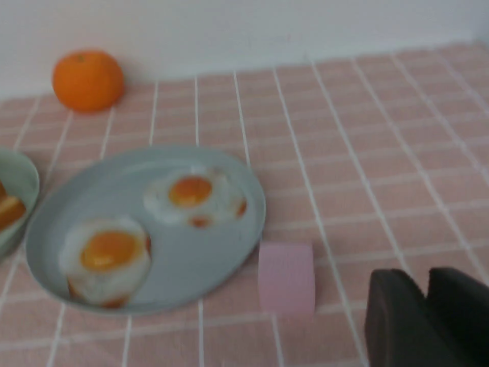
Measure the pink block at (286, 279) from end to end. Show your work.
Physical size ≈ 4.4 cm
Edges: (286, 243), (286, 313)
Size in pixels = 313 - 243 = 70 px
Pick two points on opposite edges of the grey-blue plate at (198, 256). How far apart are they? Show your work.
Physical size ≈ 18.4 cm
Edges: (29, 267), (263, 194)
Size in pixels = √((263 - 29)² + (267 - 194)²) = 245 px
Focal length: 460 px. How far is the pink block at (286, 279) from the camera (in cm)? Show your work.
Distance = focal length × physical size / size in pixels = 460 × 4.4 / 70 = 28.9 cm
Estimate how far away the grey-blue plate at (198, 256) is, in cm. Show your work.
Distance = focal length × physical size / size in pixels = 460 × 18.4 / 245 = 34.5 cm
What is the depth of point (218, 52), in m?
0.56
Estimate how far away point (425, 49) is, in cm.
56.5
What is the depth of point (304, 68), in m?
0.56
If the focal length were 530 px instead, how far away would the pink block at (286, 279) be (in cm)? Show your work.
Distance = focal length × physical size / size in pixels = 530 × 4.4 / 70 = 33.3 cm
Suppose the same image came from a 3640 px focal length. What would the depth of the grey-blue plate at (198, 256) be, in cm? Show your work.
Distance = focal length × physical size / size in pixels = 3640 × 18.4 / 245 = 273.4 cm
